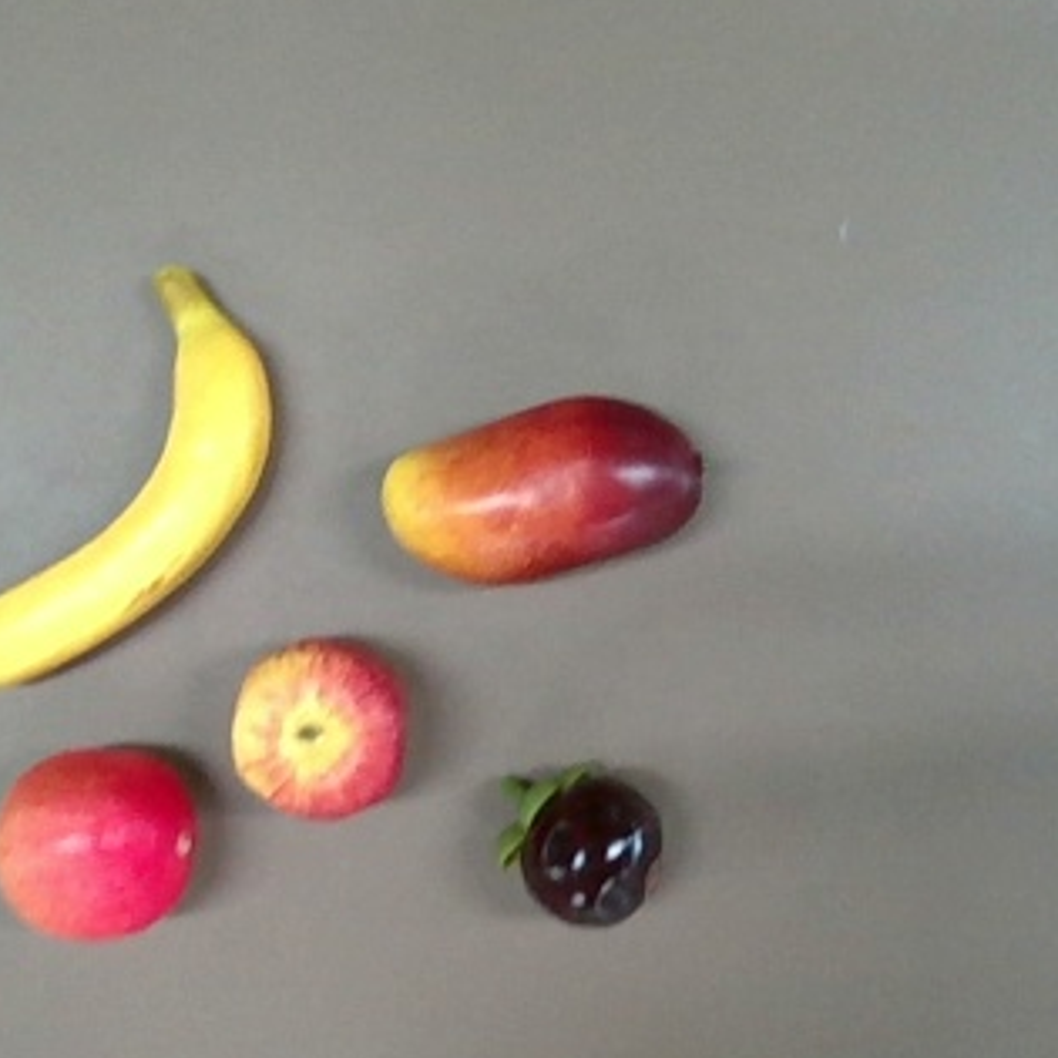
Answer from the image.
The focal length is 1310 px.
If you scanned the image starting at its left edge, which would you reach last, the banana or the apple?
Options: the apple | the banana
the apple
A graduated filter darkens the photo progressively toward its bottom edge. Which of the apple or the banana gets darkened more?
Options: the apple | the banana
the apple
If you walked around to the far side and faced the camera, would the banana be on your left or right relative to the apple?
Options: left | right
right
